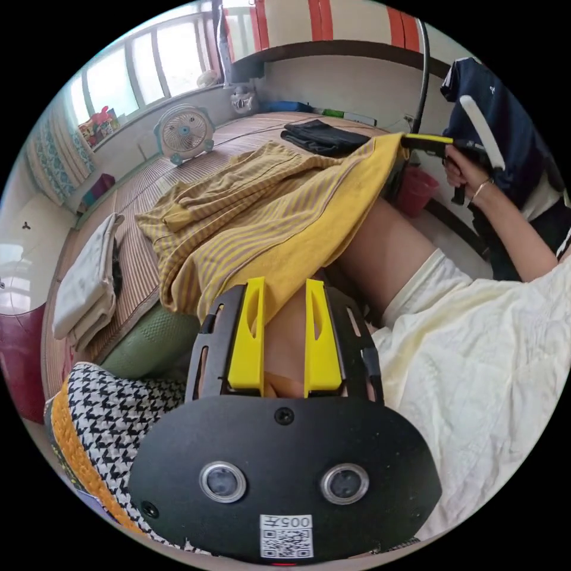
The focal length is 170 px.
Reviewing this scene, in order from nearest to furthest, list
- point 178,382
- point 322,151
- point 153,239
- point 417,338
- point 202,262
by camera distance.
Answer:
point 417,338 < point 202,262 < point 153,239 < point 178,382 < point 322,151

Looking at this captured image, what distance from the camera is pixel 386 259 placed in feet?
0.886

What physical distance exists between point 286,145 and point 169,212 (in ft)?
1.887

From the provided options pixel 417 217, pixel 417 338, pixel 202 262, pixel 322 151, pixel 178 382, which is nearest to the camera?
pixel 417 338

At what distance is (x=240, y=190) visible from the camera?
1.252ft

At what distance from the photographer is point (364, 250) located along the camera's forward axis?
286mm

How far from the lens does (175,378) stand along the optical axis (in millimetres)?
422

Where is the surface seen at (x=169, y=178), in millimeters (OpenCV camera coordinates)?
(-542, -507, 553)

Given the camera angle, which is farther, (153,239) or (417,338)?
(153,239)

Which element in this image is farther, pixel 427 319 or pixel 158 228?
pixel 158 228

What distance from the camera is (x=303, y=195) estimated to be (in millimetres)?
318

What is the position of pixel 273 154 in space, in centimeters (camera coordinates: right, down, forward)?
(-5.4, -50.1, 50.3)

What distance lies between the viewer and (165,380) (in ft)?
1.189

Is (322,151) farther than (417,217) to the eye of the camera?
No

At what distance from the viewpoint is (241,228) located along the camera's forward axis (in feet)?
0.947

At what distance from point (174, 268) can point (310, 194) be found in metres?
0.328

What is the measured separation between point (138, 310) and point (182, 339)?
0.129 metres

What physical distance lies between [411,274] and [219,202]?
453 mm

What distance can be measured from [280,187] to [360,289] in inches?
13.55

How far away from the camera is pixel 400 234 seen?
10.23 inches

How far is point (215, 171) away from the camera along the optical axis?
521 mm

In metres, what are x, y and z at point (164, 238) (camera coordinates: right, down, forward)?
(-0.311, -0.129, 0.344)

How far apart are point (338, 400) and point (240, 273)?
192mm
